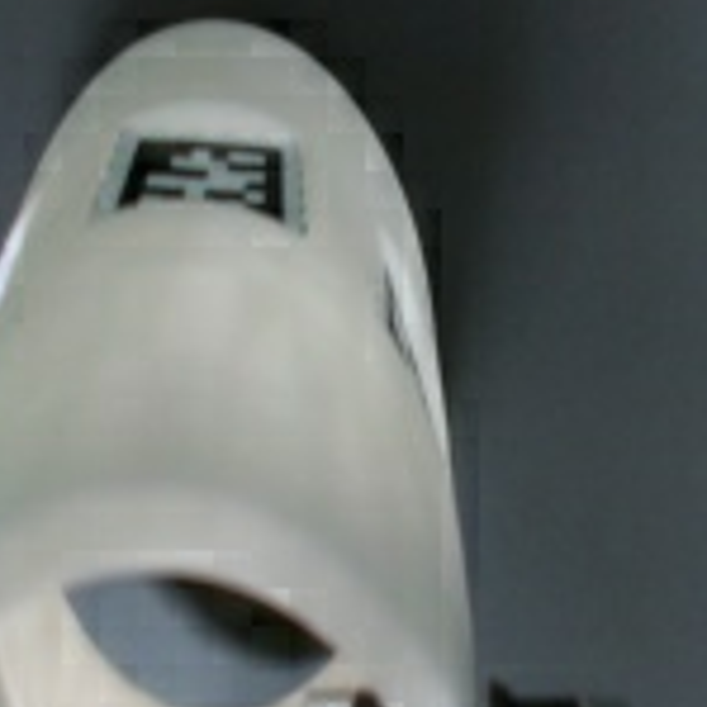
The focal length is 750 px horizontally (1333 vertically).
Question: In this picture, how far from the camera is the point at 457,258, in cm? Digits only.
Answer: 15.9

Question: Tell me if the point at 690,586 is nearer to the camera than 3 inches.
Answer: nope

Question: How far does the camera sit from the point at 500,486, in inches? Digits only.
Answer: 6.6

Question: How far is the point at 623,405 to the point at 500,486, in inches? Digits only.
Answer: 1.1

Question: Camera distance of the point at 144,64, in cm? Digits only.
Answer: 12.9

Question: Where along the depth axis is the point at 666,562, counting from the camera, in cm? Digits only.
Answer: 16.7

